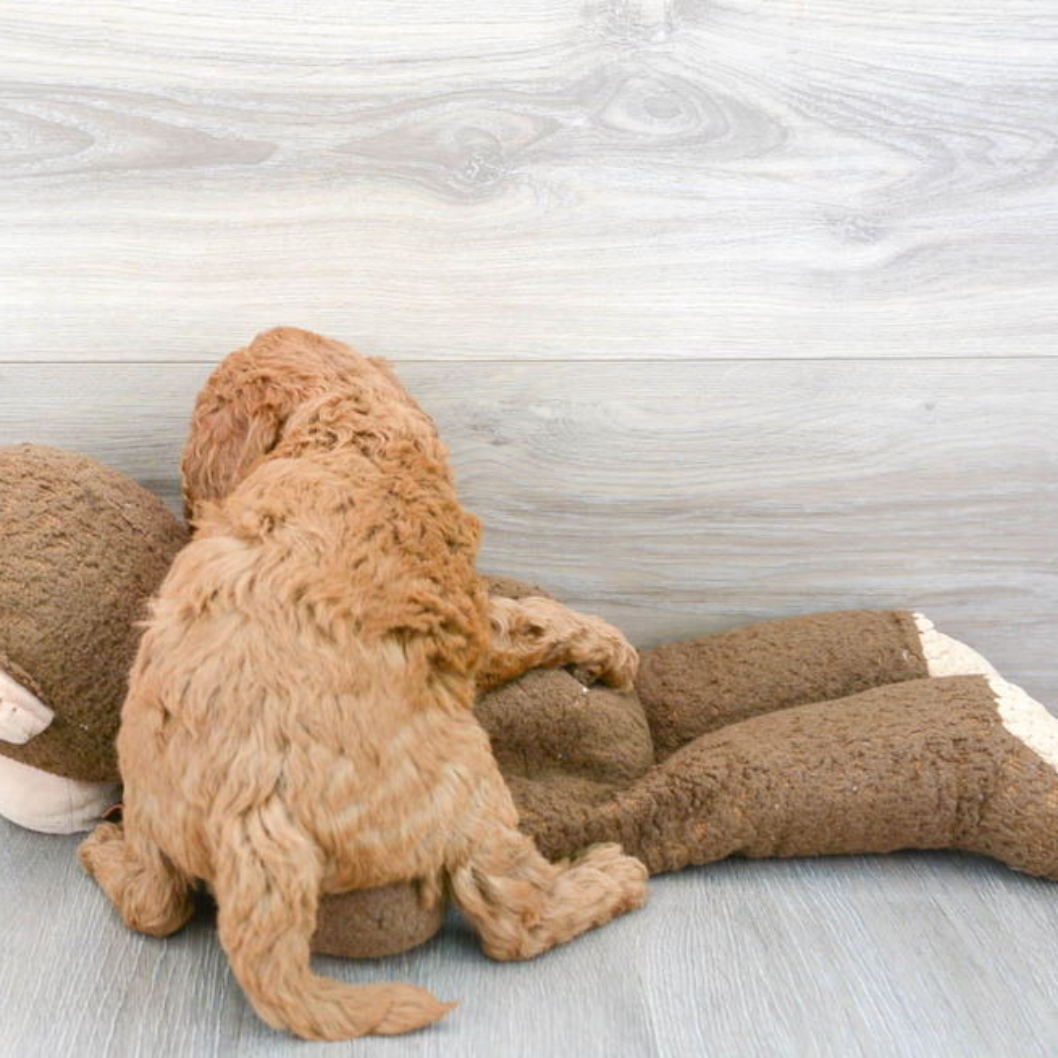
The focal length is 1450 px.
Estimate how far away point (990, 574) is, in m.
0.83
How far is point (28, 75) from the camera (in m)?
0.75
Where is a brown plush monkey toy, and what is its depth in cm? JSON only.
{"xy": [562, 745], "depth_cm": 71.6}
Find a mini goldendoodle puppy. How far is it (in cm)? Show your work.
Position in the image: (336, 696)
Endpoints: (298, 333), (370, 1031)
Span in the image = √((370 - 298)² + (1031 - 333)²) = 702 px
Physical span ≈ 30.1 cm
Depth = focal length · physical span / span in the image = 1450 · 30.1 / 702 = 62.2 cm
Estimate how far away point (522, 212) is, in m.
0.77
